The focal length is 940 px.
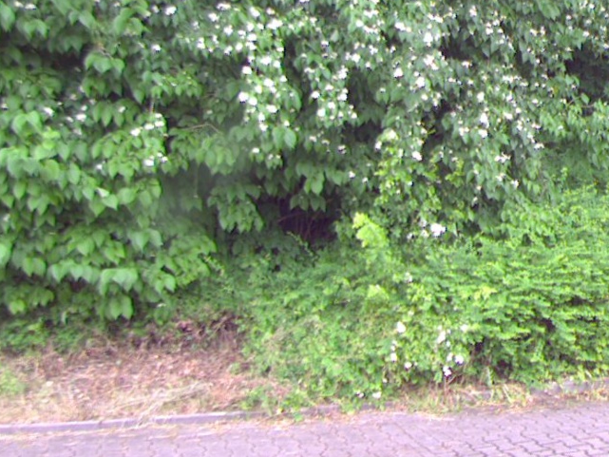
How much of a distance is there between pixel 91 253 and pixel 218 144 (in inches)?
43.2

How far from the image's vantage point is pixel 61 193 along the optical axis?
21.6ft

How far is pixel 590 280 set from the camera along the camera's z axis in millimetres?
7087

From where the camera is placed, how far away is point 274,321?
23.1 ft

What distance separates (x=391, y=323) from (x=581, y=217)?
1839 millimetres

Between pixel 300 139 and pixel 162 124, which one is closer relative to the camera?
pixel 162 124

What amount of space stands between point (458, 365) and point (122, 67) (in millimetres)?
3093

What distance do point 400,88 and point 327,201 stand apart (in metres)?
1.29

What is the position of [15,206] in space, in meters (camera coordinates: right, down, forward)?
(-1.82, -0.14, 6.61)

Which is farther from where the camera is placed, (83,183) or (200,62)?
(200,62)

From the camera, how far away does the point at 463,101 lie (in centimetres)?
745

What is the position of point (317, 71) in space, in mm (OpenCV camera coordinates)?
(105, -1064, 6737)

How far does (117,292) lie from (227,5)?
2.06m

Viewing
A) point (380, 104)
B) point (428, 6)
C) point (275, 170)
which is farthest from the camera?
point (380, 104)

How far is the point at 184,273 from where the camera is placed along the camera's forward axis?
7213mm

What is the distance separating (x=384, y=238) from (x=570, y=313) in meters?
1.51

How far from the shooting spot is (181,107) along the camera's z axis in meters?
7.05

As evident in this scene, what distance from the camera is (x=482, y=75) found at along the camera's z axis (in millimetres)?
7251

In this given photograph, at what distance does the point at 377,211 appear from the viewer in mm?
7532

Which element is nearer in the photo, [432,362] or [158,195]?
[432,362]

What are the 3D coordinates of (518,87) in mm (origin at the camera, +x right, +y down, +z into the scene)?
(1820, -1162, 7893)

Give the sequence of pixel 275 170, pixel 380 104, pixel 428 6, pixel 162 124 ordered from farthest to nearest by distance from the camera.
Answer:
pixel 380 104
pixel 275 170
pixel 428 6
pixel 162 124

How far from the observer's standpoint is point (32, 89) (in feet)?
21.5
